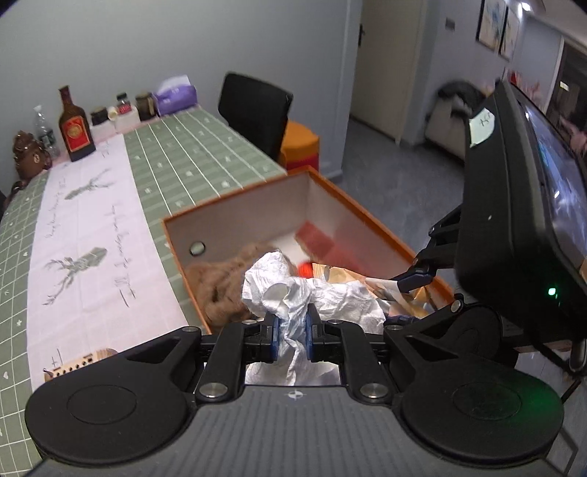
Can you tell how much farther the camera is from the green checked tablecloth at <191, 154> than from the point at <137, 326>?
About 30.8 cm
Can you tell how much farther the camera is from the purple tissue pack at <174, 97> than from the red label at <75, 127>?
About 23.2 cm
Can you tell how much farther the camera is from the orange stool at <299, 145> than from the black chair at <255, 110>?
About 32.5 cm
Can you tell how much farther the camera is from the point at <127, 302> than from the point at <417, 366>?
About 27.4 cm
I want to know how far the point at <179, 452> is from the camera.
About 3.8 cm
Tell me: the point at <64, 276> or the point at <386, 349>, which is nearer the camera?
The point at <386, 349>
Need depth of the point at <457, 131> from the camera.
About 194.8 cm
